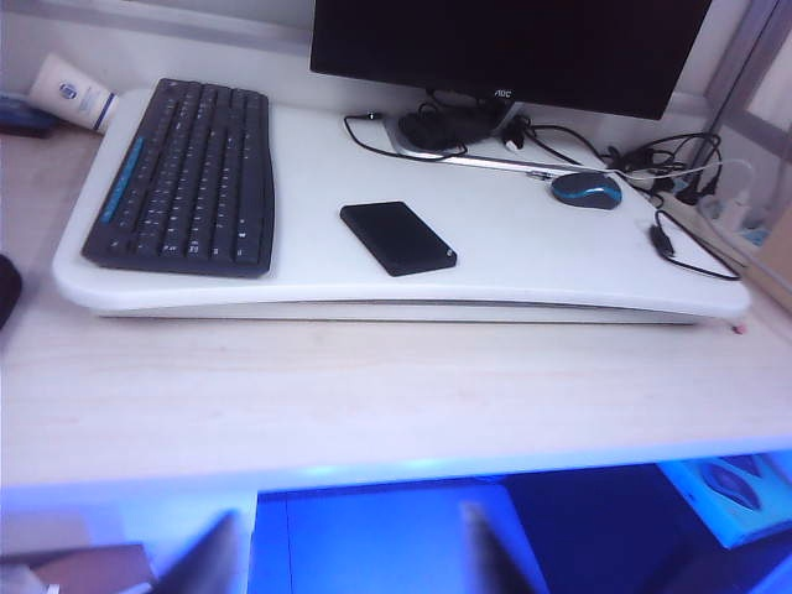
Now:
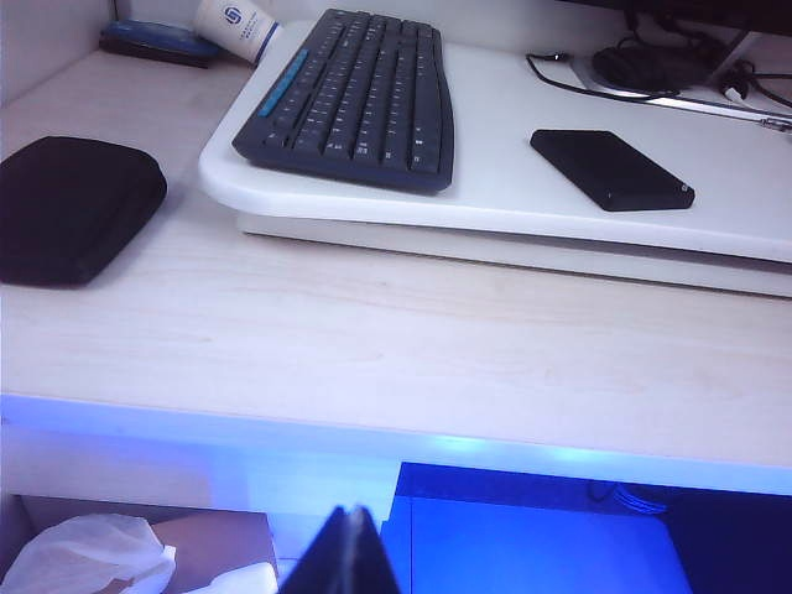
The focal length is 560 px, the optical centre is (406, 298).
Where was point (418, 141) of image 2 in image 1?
[242, 234]
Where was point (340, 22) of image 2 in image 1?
[173, 98]
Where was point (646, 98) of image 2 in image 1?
[440, 158]
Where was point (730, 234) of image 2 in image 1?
[481, 286]
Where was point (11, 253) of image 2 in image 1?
out of view
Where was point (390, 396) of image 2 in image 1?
[229, 445]
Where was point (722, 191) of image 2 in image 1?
[483, 246]
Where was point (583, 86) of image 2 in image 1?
[391, 147]
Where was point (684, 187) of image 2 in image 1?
[450, 252]
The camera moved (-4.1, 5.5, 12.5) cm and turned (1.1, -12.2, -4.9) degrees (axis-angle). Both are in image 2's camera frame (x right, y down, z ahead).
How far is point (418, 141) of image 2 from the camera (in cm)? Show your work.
In image 1: (242, 234)
Lens distortion: small
Corrected for the turn = (242, 234) rotated by (-1.1, 12.2, 4.9) degrees = (371, 239)
Shift in y = 239 - 141 = 98 px
Pixels from centre = 239 - 298 = -59 px
Depth = (focal length * move down - pixels from centre * move ahead) / shift = (560 * 5.5 - (-59) * 12.5) / 98 = (3080 - (-737.5)) / 98 = 3817.5 / 98 = 39.0 cm
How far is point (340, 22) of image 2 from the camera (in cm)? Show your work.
In image 1: (173, 98)
Lens distortion: small
Corrected for the turn = (173, 98) rotated by (-1.1, 12.2, 4.9) degrees = (320, 108)
Shift in y = 108 - 22 = 86 px
Pixels from centre = 108 - 298 = -190 px
Depth = (focal length * move down - pixels from centre * move ahead) / shift = (560 * 5.5 - (-190) * 12.5) / 86 = (3080 - (-2375)) / 86 = 5455 / 86 = 63.4 cm
